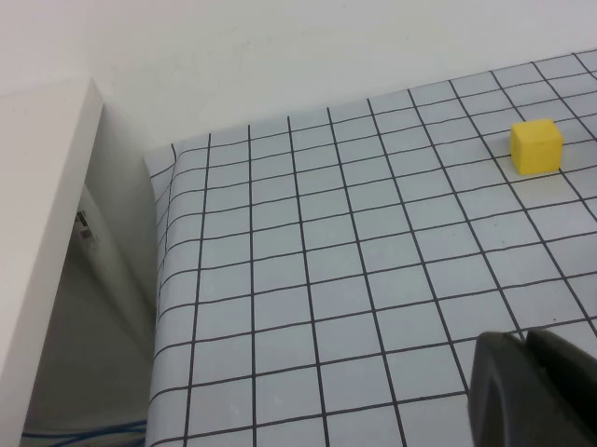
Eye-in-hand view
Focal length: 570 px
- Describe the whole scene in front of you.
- A white surface marked with a grid of black lines fills most of the view, with a small yellow cube resting on it toward the far right. A dark gripper part shows at the lower right corner, and a plain white wall or panel stands at the left. Behind the grid is a pale, plain background.
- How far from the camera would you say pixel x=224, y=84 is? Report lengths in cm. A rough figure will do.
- 71 cm
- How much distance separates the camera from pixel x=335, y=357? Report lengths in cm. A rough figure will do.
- 45 cm
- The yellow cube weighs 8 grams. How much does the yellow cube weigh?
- 8 grams
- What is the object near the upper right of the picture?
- It is a small yellow block.
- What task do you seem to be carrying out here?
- Possibly reaching for a block
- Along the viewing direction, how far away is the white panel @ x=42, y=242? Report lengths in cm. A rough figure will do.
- 47 cm
